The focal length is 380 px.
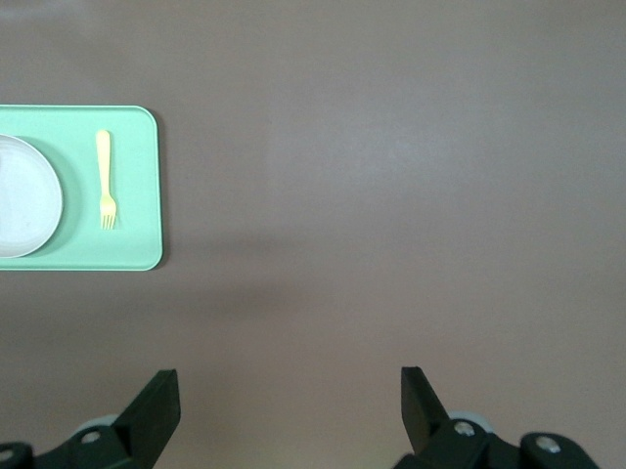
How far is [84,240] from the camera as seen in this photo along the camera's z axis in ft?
2.045

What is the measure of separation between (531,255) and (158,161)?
632 millimetres

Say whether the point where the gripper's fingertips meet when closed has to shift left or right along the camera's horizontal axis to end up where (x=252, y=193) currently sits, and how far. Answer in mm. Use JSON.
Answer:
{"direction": "left", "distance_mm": 91}

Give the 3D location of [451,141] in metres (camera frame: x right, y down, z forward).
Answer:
(0.218, -0.152, 0.605)

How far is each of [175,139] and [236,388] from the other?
43.4cm

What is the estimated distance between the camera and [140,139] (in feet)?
1.981

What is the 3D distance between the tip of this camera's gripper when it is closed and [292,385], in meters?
0.533

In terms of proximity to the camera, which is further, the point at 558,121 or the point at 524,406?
the point at 524,406

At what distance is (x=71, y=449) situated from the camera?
99 millimetres

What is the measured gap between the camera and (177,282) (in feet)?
2.083

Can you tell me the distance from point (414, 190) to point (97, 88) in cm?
53.2

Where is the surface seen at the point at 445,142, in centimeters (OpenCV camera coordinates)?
(20.9, -15.1, 60.5)

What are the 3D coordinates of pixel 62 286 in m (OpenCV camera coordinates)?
(-0.430, 0.086, 0.636)

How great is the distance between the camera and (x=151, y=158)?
23.91 inches

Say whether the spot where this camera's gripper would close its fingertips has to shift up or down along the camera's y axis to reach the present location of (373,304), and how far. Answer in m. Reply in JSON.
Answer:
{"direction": "down", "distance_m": 0.055}

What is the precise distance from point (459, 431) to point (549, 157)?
635 mm

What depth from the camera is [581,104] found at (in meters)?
0.597

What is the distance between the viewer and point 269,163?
0.610 meters

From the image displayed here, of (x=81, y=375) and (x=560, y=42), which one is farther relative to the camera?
(x=81, y=375)

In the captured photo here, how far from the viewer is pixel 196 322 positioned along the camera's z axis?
0.643 m

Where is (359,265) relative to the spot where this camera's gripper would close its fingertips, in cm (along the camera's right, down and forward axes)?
(8.4, -1.1, 46.7)

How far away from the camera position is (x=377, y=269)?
63.1 centimetres

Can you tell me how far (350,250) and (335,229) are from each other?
1.74 inches

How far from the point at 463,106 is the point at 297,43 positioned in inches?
10.96

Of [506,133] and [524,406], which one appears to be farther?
[524,406]
